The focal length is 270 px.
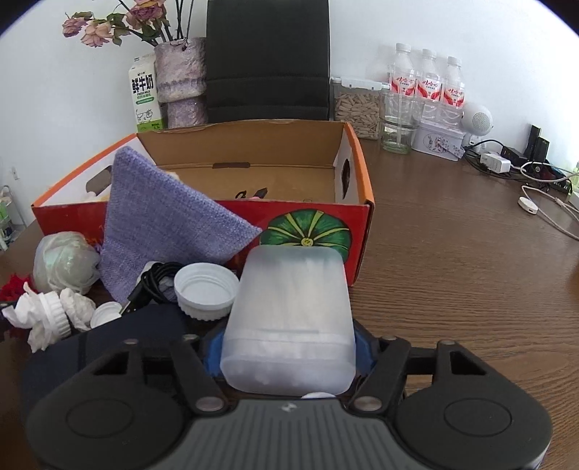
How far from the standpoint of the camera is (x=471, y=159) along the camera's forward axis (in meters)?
0.45

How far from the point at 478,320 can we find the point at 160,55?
69.2cm

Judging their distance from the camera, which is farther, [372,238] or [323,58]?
[323,58]

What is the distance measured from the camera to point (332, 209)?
152 mm

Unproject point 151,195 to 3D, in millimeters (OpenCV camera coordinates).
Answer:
(-80, -38, 137)

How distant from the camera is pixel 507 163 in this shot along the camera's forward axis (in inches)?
16.08

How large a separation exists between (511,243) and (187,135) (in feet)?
1.50

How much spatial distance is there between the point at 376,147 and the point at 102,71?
82.9cm

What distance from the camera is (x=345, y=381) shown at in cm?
10.1

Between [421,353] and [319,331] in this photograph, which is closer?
[421,353]

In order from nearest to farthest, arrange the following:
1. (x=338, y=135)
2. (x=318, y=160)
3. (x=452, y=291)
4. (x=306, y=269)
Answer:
(x=306, y=269) < (x=452, y=291) < (x=338, y=135) < (x=318, y=160)

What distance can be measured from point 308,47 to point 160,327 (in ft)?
1.66

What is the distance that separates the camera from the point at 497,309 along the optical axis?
0.17 meters

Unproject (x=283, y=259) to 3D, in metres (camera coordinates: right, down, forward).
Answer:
(-0.004, -0.001, 0.157)

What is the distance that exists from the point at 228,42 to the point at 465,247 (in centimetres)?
54.4

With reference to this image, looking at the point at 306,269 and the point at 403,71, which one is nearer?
the point at 306,269

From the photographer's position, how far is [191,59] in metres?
0.42

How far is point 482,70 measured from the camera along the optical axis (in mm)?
387

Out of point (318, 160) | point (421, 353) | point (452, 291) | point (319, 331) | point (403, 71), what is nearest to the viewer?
point (421, 353)

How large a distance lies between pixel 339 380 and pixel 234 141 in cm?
34.4

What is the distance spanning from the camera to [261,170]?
0.36 meters

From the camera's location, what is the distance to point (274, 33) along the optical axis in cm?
37.4

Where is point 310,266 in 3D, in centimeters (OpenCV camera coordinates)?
(1.1, 0.3, 14.3)
